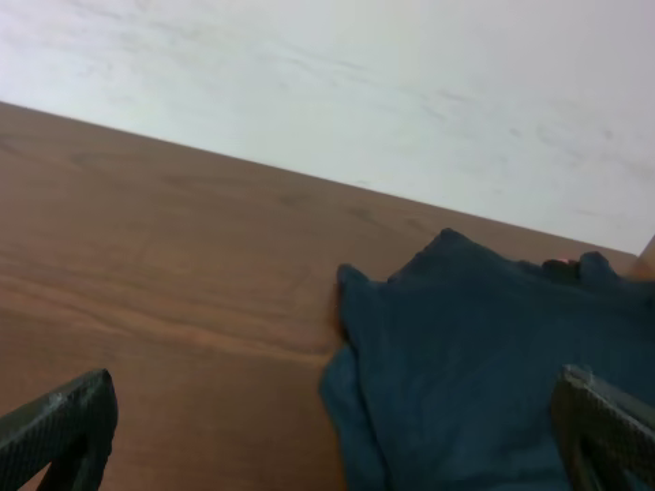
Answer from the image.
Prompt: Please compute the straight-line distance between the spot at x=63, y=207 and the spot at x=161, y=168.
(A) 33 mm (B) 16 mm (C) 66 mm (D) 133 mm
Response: D

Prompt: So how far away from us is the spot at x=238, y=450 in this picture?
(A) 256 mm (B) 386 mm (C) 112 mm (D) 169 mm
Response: A

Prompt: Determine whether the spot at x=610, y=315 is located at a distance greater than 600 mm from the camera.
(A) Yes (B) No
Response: B

